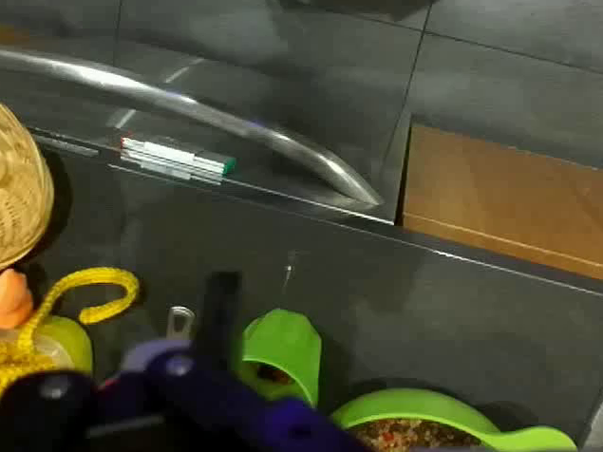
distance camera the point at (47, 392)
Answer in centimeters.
10.4 cm.

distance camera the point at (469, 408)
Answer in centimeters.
52.5 cm.

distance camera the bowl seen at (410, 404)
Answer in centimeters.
50.0 cm.

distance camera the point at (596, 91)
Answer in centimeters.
130.3 cm.

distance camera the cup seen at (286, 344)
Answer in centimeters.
51.9 cm.

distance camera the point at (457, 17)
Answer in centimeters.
129.9 cm.

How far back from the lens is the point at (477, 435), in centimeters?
48.8 cm.

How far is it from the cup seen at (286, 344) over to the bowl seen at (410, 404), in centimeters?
10.0 cm.

